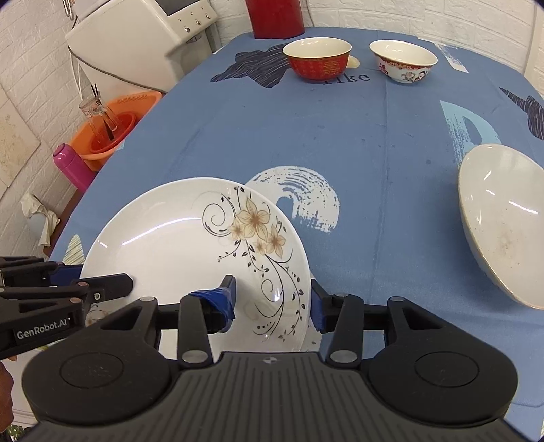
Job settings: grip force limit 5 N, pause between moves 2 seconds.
[request] Less than 20 in from the camera: is that where the red bowl located at (318,59) is?
[reply] yep
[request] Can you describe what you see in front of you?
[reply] Black gripper jaws are at a white plate with a floral design on a blue-covered table, with another white plate to the right and two small bowls toward the back.
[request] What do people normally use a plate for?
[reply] A plate is normally used for serving and holding food.
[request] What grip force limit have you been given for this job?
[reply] The grip force limit is 5 N.
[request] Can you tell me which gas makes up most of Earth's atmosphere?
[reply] Nitrogen makes up most of Earth's atmosphere.
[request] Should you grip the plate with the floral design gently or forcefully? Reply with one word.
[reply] Gently
[request] Could you estimate how far the point at (77,103) is from the camera? Answer in inches.
[reply] 26.4 in
